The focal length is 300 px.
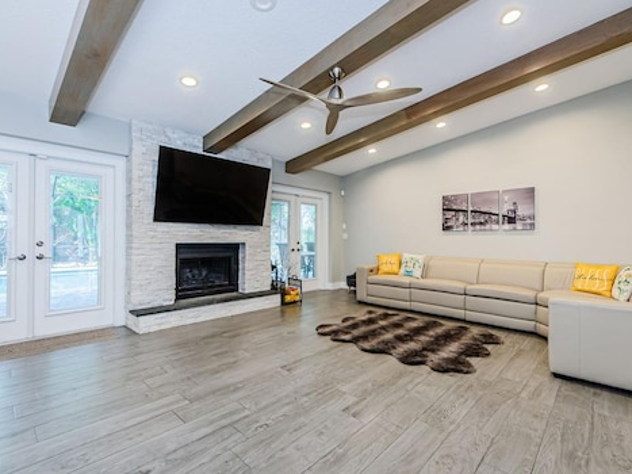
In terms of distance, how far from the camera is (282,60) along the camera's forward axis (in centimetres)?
283

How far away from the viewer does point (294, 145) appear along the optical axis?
517 centimetres

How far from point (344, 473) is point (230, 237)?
3.97m

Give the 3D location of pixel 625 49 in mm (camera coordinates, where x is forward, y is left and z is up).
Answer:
(3199, -3243, 1959)

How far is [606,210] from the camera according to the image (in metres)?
3.95

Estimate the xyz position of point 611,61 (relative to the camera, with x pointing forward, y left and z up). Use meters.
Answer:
(3.39, -3.28, 1.95)

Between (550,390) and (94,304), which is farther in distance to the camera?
(94,304)

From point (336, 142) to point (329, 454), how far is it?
14.6ft

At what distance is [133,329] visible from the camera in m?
3.84

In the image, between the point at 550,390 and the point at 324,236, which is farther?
the point at 324,236

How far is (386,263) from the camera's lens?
18.5 ft

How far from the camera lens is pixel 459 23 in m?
2.58

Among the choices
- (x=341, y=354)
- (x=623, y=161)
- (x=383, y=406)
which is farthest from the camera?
(x=623, y=161)

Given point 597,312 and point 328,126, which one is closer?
point 597,312

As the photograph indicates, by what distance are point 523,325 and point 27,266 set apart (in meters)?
6.02

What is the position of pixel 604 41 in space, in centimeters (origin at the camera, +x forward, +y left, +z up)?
(266, -251, 170)

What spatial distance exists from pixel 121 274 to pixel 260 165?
108 inches

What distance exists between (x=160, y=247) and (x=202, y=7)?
9.90 ft

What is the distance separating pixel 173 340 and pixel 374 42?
11.9 feet

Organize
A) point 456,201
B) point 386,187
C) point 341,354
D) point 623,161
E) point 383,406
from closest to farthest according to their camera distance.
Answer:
point 383,406, point 341,354, point 623,161, point 456,201, point 386,187

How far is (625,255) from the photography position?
150 inches

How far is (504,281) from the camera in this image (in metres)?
4.44

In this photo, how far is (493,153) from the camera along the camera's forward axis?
16.1ft
